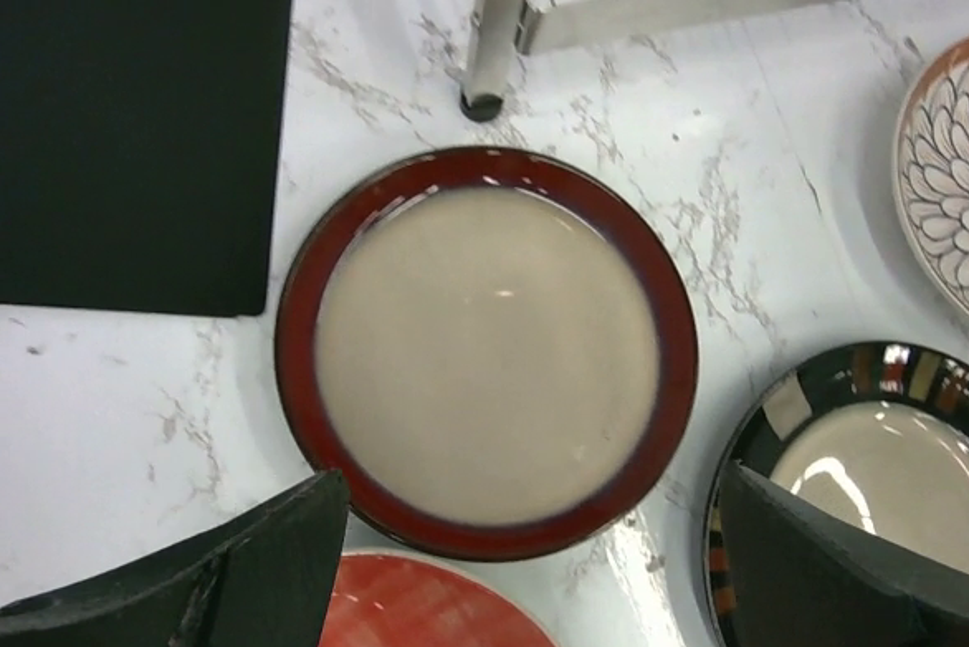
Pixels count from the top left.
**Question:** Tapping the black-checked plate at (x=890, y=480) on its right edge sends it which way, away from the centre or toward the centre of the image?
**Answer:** toward the centre

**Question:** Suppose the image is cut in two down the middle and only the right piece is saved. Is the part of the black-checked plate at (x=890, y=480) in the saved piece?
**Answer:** yes

